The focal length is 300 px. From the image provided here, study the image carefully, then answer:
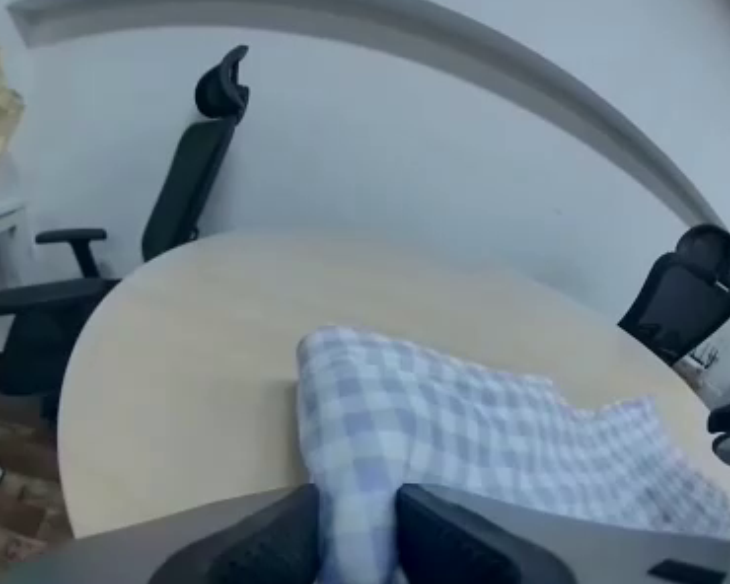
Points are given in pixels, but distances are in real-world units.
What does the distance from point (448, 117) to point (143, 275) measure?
1102 millimetres

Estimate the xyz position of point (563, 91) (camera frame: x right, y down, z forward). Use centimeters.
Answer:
(81.3, -86.1, 103.2)

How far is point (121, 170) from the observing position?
2.825 ft

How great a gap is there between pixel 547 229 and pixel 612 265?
591 mm

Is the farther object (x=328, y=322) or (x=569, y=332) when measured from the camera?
(x=569, y=332)

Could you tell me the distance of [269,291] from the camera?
36.9 cm

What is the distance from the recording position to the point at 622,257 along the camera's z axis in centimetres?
143.8

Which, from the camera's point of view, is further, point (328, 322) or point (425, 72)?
point (425, 72)

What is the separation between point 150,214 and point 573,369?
1.261m

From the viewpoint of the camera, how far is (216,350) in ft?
0.777

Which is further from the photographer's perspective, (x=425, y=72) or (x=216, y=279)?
(x=425, y=72)

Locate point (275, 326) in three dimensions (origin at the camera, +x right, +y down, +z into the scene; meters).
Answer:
(-0.091, 0.034, 0.293)

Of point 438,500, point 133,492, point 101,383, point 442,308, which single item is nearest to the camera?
point 438,500

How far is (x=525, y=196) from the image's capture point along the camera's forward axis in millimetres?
1206

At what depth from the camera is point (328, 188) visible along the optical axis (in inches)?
41.79

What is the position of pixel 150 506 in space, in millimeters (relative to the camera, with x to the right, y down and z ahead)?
(-108, 104, 106)

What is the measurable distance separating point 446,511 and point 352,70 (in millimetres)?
1181

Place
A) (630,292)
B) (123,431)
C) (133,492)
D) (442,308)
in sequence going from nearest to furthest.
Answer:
(133,492) → (123,431) → (442,308) → (630,292)

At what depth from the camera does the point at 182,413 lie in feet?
0.547

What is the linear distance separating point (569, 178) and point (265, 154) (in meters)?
1.274

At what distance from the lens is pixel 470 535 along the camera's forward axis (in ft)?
0.177

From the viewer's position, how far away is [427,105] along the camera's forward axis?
3.299 feet

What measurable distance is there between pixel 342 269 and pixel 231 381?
31.6 centimetres
